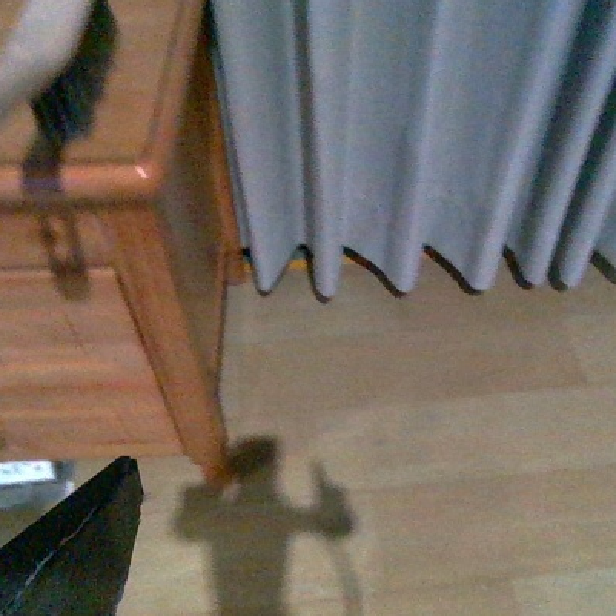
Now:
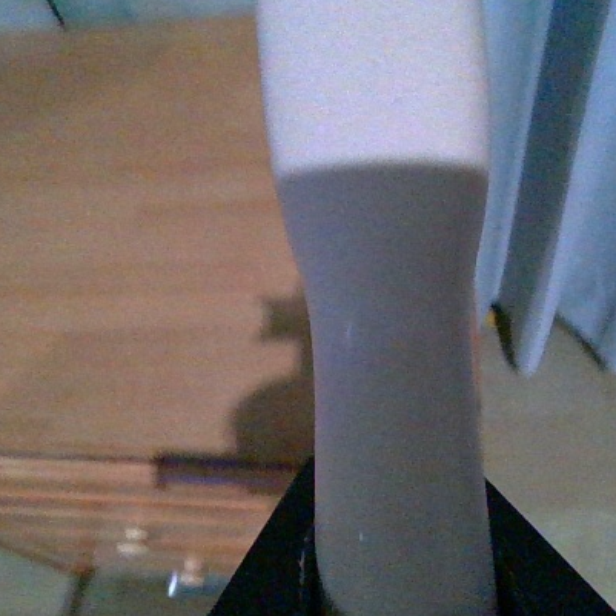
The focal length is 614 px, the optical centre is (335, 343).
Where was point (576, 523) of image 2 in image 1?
[365, 414]
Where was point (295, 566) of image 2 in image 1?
on the gripper
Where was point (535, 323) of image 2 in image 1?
[320, 234]
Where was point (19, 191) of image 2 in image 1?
out of view
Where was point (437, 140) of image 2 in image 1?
out of view
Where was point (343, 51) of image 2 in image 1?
out of view
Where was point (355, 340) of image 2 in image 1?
out of view
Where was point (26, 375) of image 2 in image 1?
out of view
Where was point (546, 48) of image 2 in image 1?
out of view
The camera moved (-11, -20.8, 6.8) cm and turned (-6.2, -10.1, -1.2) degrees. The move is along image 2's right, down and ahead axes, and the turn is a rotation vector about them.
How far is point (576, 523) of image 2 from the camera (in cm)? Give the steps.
Match in image 1: (365, 414)
Lens distortion: small
With the camera's turn undone = (365, 414) rotated by (6.2, 10.1, 1.2) degrees = (474, 350)
Shift in y = 350 - 523 = -173 px
Pixels from centre = 350 - 343 = 7 px
Depth = (focal length * move down - pixels from centre * move ahead) / shift = (614 * (-20.8) - 7 * 6.8) / (-173) = (-12771.2 - 47.6) / (-173) = -12818.8 / (-173) = 74.1 cm
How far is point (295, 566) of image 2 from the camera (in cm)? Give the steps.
Match in image 1: it moves with the camera, so can't triangulate
Depth ~ 7.2 cm
